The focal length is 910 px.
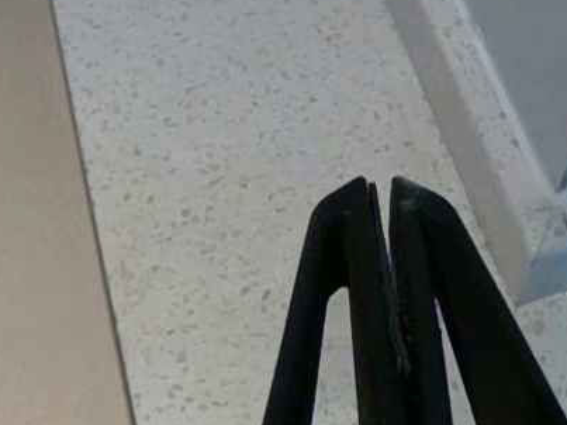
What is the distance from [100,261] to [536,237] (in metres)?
0.167

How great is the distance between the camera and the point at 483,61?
13.36 inches

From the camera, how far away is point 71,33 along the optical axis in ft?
1.362

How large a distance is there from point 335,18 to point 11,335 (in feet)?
0.635

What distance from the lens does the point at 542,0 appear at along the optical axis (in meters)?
0.280

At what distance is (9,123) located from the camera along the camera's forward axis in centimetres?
39.3

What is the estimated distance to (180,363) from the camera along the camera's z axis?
0.339 m

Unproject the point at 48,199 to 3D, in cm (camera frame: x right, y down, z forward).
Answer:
(-9.6, -0.6, 37.5)

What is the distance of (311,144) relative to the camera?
0.380 meters

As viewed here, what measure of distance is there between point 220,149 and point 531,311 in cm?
14.1

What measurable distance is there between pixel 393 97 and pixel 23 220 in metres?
0.161

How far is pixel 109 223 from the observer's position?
14.55 inches

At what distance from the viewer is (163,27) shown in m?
0.413

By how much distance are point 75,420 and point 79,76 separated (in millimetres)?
154

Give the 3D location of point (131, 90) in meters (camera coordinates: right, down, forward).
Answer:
(-0.066, -0.053, 0.399)

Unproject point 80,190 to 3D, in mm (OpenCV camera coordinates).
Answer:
(-83, -9, 376)

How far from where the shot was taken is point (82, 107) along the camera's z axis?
1.300 feet

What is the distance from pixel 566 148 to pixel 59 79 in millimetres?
221
